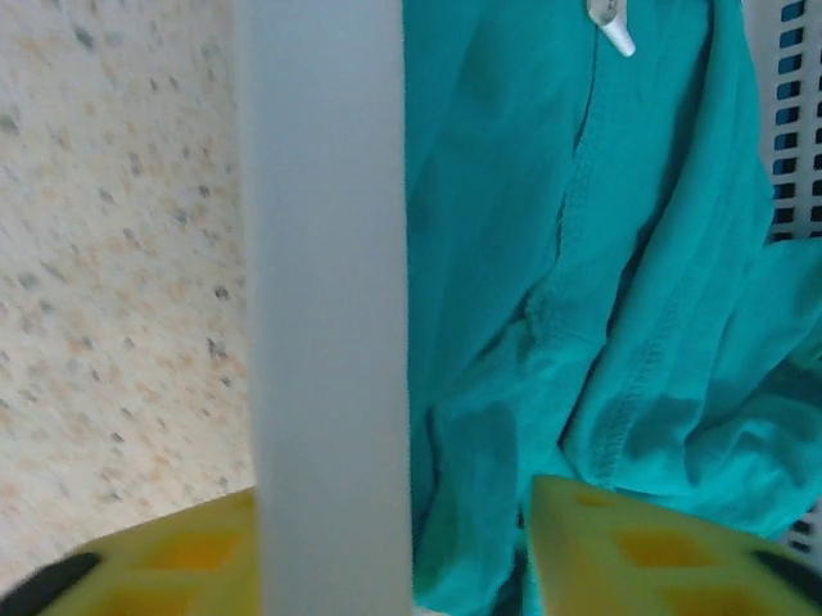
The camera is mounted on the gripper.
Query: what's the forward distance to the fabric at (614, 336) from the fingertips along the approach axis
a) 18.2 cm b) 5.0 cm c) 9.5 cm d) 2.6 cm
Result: b
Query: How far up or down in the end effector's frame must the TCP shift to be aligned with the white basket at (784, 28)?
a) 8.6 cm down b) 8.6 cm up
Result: b
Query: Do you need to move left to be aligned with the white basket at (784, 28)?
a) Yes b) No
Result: b
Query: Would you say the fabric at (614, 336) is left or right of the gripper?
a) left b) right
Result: b
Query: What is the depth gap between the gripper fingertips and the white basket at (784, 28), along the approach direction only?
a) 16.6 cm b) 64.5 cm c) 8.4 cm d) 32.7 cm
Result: a
